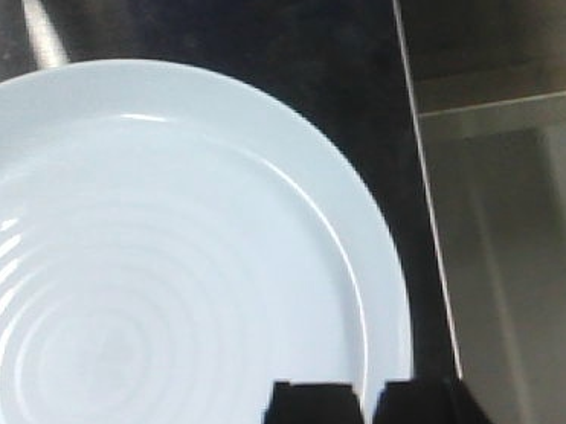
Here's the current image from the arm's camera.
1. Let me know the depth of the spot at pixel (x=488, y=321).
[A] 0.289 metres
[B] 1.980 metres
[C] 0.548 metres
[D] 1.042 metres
[D] 1.042 metres
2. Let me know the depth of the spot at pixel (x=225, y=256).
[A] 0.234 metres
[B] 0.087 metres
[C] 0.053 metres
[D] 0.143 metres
[A] 0.234 metres
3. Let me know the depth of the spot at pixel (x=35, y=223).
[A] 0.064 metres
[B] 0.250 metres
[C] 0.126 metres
[B] 0.250 metres
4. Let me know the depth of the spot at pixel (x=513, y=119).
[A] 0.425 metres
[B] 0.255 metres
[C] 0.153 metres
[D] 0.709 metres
[D] 0.709 metres
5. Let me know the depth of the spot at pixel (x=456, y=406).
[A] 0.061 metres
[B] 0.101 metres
[B] 0.101 metres
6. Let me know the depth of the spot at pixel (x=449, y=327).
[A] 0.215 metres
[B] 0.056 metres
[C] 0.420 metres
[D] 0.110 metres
[A] 0.215 metres
